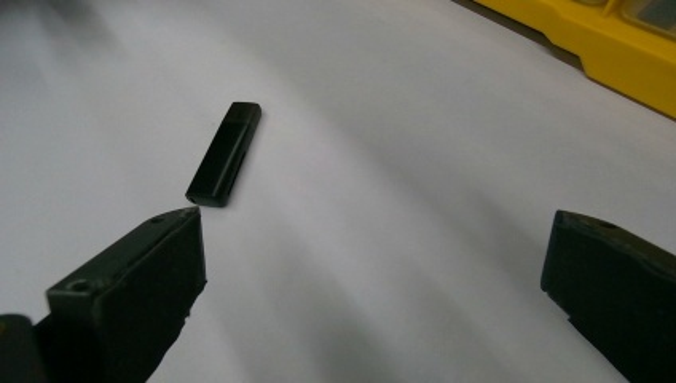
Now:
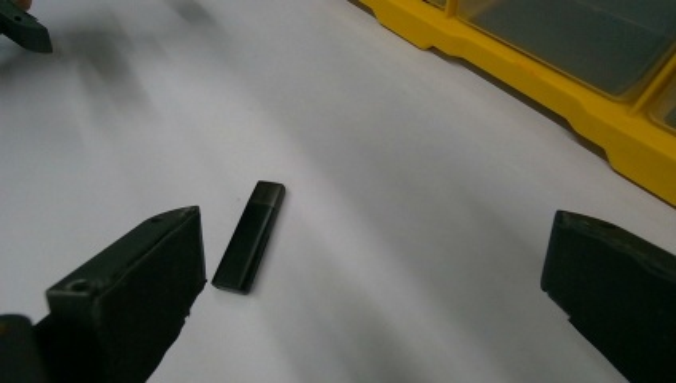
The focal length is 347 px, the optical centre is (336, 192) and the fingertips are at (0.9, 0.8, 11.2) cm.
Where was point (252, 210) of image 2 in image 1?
[226, 129]
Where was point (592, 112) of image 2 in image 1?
[567, 16]
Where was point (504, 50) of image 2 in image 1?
out of view
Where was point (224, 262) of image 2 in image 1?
[198, 174]
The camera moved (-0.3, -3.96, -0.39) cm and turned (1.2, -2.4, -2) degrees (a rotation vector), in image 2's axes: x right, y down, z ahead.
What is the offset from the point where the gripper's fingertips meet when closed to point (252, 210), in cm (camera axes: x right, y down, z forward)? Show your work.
In image 1: (226, 129)
Lens distortion: small
Corrected for the turn = (226, 129) rotated by (-1.2, 2.4, 2) degrees = (244, 134)
Disparity in y = 134 - 210 = -76 px
Pixels from centre = 134 - 192 = -58 px
Depth = (focal length * move down - pixels from centre * move ahead) / disparity = (347 * (-3.96) - (-58) * (-0.39)) / (-76) = (-1374.12 - 22.62) / (-76) = -1396.74 / (-76) = 18.4 cm
Right of the camera = (x - centre x) * depth / focal length = (252 - 336) * 18.4 / 347 = -4.5 cm
Down from the camera = (y - centre y) * depth / focal length = (210 - 192) * 18.4 / 347 = 1.0 cm
From the fingertips = (right, down, depth) - fingertips = (-4.5, 1.0, 18.4) - (0.9, 0.8, 11.2) = (-5.4, 0.2, 7.2) cm
Is that point where the fingertips would close? no
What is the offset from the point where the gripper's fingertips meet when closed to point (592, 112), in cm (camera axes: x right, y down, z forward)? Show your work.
In image 1: (567, 16)
Lens distortion: small
Corrected for the turn = (567, 16) rotated by (-1.2, 2.4, 2) degrees = (592, 29)
Disparity in y = 29 - 112 = -83 px
Pixels from centre = 29 - 192 = -163 px
Depth = (focal length * move down - pixels from centre * move ahead) / disparity = (347 * (-3.96) - (-163) * (-0.39)) / (-83) = (-1374.12 - 63.57) / (-83) = -1437.69 / (-83) = 17.3 cm
Right of the camera = (x - centre x) * depth / focal length = (592 - 336) * 17.3 / 347 = 12.8 cm
Down from the camera = (y - centre y) * depth / focal length = (112 - 192) * 17.3 / 347 = -4.0 cm
From the fingertips = (right, down, depth) - fingertips = (12.8, -4.0, 17.3) - (0.9, 0.8, 11.2) = (11.9, -4.8, 6.1) cm
Is that point where the fingertips would close? no
